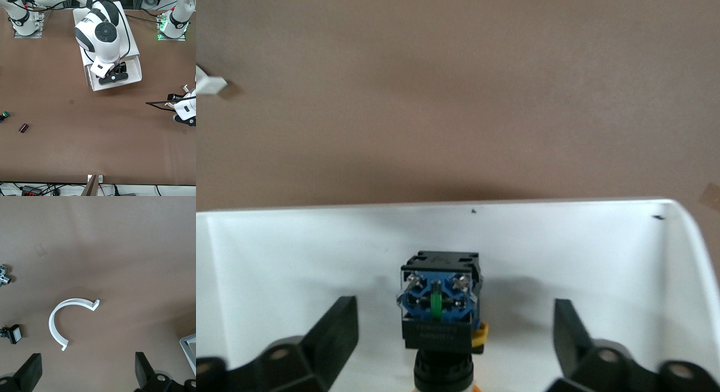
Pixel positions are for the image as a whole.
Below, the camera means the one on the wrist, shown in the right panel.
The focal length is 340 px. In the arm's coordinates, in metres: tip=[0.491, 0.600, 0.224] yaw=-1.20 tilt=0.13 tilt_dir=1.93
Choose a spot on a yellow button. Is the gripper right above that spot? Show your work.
Yellow button: pixel (439, 307)
Spot straight below the gripper: (458, 305)
Offset right in the picture ≈ -0.006 m
Offset up in the picture ≈ 0.003 m
Picture right, in the arm's axes = (cos(yaw), sin(yaw)) = (cos(-1.20), sin(-1.20)) = (0.362, -0.932)
Picture up, in the arm's axes = (-sin(yaw), cos(yaw)) = (0.932, 0.362)
Move = offset right * picture right + offset up * picture up = -0.006 * (0.362, -0.932) + 0.003 * (0.932, 0.362) = (0.001, 0.007) m
New position = tip + move = (0.491, 0.600) + (0.001, 0.007) = (0.492, 0.607) m
Distance to move = sqrt(0.001^2 + 0.007^2) = 0.007 m
Lined up (within 0.02 m)? 0.007 < 0.02, so yes
